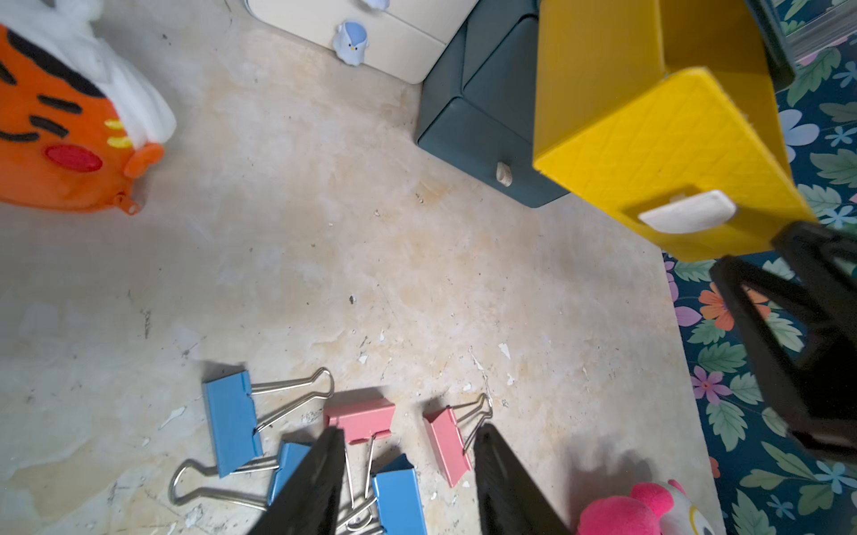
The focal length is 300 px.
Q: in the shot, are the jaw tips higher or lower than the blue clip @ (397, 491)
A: Higher
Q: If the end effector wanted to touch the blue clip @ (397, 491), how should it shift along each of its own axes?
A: Left by 0.013 m / down by 0.145 m / forward by 0.063 m
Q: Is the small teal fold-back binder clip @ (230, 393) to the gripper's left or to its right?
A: Left
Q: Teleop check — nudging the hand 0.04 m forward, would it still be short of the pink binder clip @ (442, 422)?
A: Yes
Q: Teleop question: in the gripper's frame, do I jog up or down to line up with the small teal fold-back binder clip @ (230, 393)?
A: Down
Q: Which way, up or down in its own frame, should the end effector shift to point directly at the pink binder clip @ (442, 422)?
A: Down
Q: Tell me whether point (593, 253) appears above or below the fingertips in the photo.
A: Above
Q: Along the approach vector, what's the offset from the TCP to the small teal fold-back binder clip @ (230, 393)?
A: 0.072 m
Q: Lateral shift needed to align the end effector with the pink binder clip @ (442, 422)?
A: Right by 0.023 m
